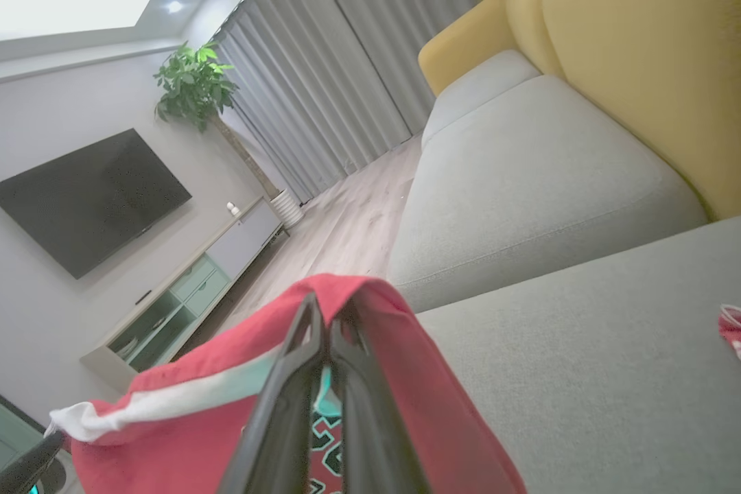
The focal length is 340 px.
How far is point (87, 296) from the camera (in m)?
2.236
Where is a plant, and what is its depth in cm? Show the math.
Position in the image: (190, 76)
Edge pixels: (159, 116), (220, 64)
Apparent size = √((220 - 159)² + (116 - 64)²) = 80 px
True size ≈ 78.6 cm
Depth = focal length · true size / apparent size = 340 · 78.6 / 80 = 334.0 cm
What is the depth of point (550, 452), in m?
0.285
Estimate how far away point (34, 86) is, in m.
2.384
